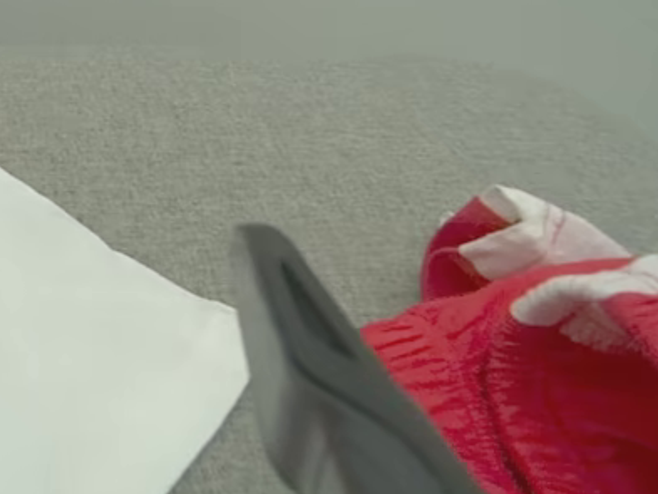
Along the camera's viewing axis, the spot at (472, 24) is 73.7 centimeters out.
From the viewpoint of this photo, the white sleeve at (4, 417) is 17.6 centimeters away.
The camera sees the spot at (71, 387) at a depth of 18.8 centimeters.
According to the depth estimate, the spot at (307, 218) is 26.4 centimeters from the camera.
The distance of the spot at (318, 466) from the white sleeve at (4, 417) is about 11.2 centimeters.
